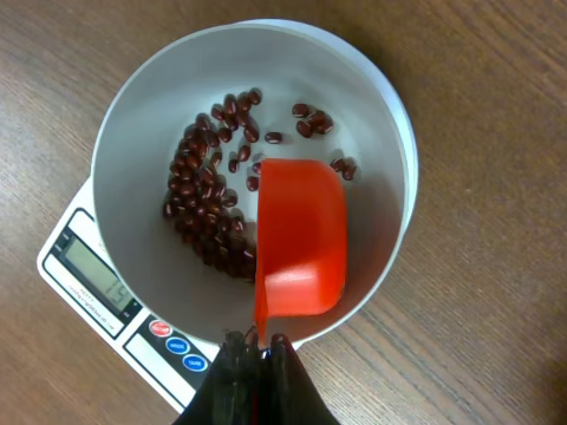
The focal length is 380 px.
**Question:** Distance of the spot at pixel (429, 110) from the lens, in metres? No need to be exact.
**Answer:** 0.21

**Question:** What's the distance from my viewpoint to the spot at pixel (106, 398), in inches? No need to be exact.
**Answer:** 10

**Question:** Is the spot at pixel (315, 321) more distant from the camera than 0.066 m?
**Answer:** Yes

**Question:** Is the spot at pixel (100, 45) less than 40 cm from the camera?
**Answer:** Yes

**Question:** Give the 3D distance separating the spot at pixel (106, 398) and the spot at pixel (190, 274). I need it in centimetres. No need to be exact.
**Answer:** 15

